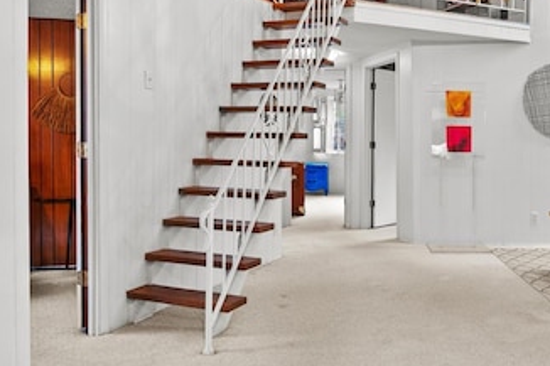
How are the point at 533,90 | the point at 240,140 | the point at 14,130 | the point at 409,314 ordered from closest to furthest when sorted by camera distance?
the point at 14,130, the point at 409,314, the point at 240,140, the point at 533,90

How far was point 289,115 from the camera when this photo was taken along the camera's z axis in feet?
14.7

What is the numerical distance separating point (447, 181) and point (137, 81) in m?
3.73

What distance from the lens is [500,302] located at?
3.99 meters

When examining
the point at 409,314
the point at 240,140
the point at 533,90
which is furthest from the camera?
the point at 533,90

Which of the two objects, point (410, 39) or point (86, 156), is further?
point (410, 39)

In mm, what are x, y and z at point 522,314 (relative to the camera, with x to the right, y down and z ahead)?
(1633, 874, 3689)

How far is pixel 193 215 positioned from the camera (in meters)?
4.39

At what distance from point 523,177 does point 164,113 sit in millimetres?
4031

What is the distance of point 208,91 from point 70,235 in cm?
184

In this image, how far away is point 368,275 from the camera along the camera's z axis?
496 cm

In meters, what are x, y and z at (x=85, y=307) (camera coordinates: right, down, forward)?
(-1.09, 0.73, 3.70)

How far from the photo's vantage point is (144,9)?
382 centimetres

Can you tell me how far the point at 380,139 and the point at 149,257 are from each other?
4.38 meters

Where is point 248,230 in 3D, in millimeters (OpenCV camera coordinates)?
(-145, 285, 3664)

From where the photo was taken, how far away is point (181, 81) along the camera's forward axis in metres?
4.27

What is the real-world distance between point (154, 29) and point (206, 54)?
661mm

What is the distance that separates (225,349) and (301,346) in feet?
1.36

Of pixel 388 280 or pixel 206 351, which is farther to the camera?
pixel 388 280

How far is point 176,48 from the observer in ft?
13.7

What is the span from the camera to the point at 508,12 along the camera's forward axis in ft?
20.4

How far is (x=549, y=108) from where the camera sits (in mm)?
5987

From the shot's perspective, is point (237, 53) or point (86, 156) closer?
point (86, 156)
